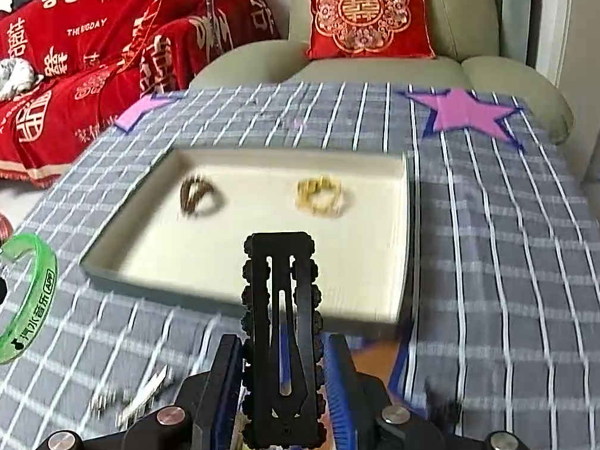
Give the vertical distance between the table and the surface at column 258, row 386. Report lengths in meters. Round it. 0.13 metres
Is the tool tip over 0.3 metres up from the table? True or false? false
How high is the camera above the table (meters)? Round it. 0.25 metres
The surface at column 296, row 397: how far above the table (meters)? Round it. 0.13 metres
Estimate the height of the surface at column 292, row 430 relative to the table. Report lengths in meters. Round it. 0.13 metres
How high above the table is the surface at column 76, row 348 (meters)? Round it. 0.00 metres
